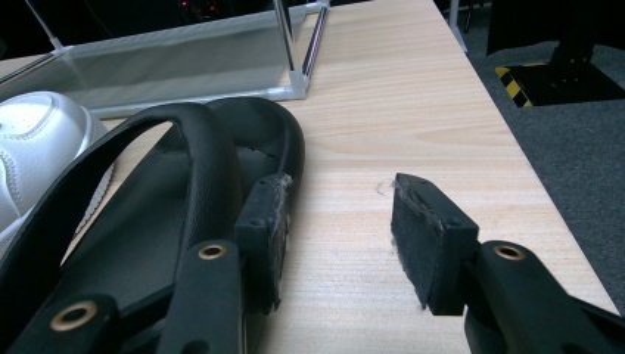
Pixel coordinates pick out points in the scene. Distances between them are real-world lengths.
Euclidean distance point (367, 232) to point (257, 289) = 101 millimetres
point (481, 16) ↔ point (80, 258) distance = 2297 millimetres
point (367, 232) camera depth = 167 millimetres
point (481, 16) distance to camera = 1897 millimetres
